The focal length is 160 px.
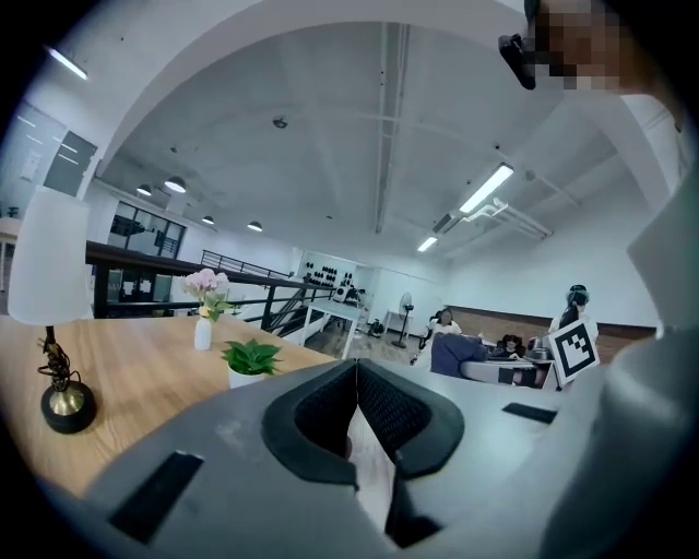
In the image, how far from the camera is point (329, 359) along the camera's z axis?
30.78 inches

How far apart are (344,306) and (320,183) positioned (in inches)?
116.80

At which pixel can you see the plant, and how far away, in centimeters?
(251, 361), 34.5 centimeters

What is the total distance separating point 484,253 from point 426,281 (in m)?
1.91

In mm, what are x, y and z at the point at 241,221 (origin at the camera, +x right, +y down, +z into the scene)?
(-4125, -2195, 5354)

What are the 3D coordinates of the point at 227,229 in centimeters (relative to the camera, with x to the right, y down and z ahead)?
(-469.6, -188.2, 526.5)

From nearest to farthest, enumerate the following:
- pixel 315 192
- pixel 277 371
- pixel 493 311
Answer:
1. pixel 277 371
2. pixel 493 311
3. pixel 315 192

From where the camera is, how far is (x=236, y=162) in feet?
10.14

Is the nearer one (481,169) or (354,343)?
(481,169)

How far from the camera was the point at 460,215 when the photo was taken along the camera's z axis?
237.8cm

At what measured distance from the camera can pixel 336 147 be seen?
246.8 centimetres

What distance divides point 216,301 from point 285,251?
536.9cm

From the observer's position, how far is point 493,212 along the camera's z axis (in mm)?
1895

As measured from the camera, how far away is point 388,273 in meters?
5.26

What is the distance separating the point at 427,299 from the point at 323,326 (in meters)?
3.27

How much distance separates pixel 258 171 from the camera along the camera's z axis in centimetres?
349.6

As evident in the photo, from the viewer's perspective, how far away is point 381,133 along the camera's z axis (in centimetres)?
185.0

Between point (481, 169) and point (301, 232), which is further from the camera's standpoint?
point (301, 232)
